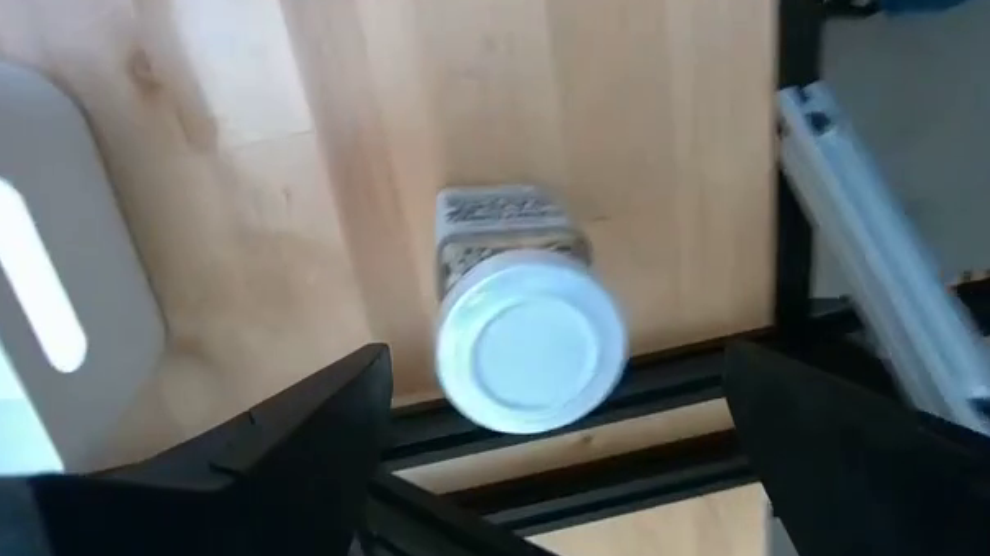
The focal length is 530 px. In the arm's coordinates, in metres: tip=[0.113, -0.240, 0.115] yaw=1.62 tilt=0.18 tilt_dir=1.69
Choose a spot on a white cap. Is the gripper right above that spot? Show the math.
White cap: pixel (533, 328)
Where the gripper would land: (541, 353)
Offset right in the image ≈ -0.002 m
Offset up in the image ≈ 0.005 m
Image right, in the arm's axes = (cos(yaw), sin(yaw)) = (cos(1.62), sin(1.62)) = (-0.049, 0.999)
Image up, in the arm's axes = (-sin(yaw), cos(yaw)) = (-0.999, -0.049)
Move = offset right * image right + offset up * image up = -0.002 * (-0.049, 0.999) + 0.005 * (-0.999, -0.049) = (-0.005, -0.002) m
Target = tip + move = (0.113, -0.240) + (-0.005, -0.002) = (0.108, -0.242) m
Distance to move = sqrt((-0.005)^2 + (-0.002)^2) = 0.005 m
Lined up (within 0.02 m)? 0.005 < 0.02, so yes
